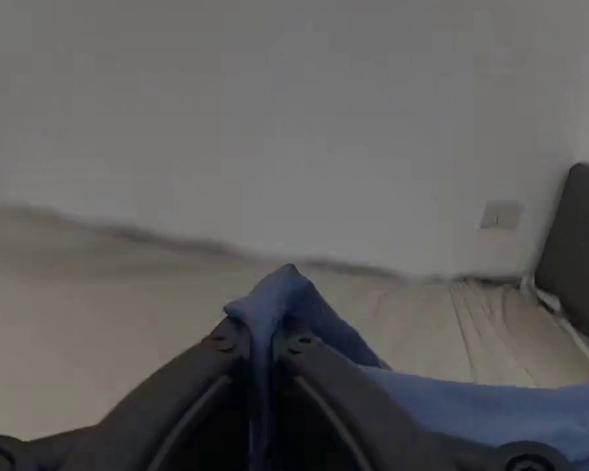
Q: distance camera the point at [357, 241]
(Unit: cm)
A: 119.5
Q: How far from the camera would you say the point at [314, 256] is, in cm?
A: 120.2
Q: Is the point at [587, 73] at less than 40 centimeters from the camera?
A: No.
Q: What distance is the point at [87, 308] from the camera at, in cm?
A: 73.8
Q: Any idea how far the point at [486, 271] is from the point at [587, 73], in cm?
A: 83.9
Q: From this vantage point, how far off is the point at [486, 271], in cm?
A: 130.5
